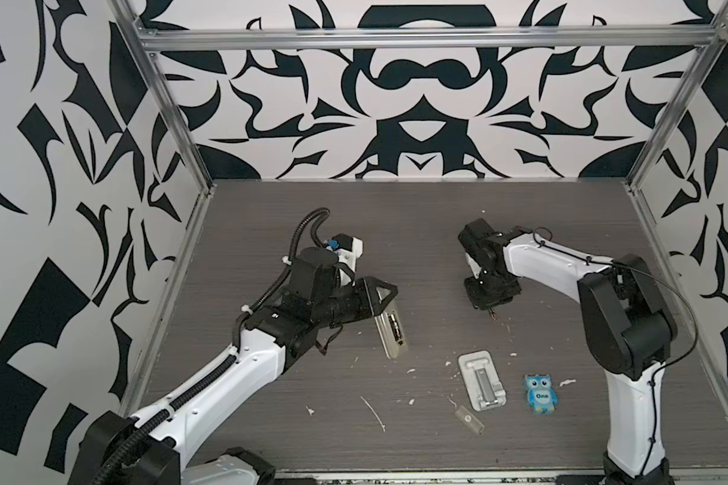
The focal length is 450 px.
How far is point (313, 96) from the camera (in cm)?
108.0
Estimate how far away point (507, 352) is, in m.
0.920
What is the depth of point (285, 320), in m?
0.610
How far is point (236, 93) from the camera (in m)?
1.071
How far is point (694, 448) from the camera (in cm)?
80.5
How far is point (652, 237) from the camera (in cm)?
117.4
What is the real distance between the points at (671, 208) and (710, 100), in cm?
26.8
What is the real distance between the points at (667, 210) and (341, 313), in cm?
90.2
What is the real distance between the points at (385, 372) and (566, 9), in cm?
81.9
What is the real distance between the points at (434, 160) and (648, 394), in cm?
79.4
